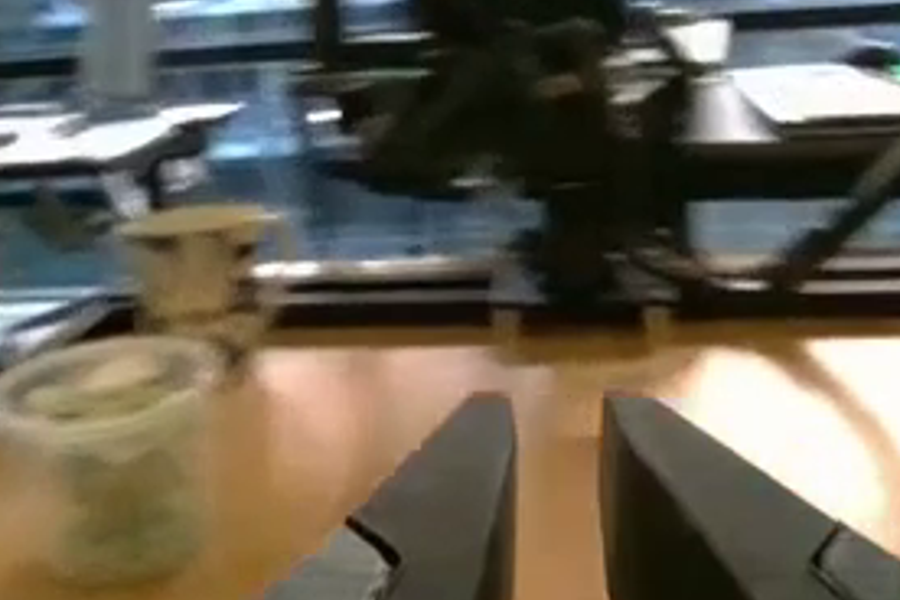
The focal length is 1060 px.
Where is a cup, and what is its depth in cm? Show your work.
Pixel: (194, 242)
Opposite edges: (115, 233), (279, 297)
Size in the image = √((279 − 115)² + (297 − 233)²) = 176 px
Physical size ≈ 11.6 cm
Depth = focal length × physical size ÷ size in the image = 1060 × 11.6 ÷ 176 = 69.9 cm
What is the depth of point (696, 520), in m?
0.075
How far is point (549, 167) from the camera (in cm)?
74.3
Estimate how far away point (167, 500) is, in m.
0.470
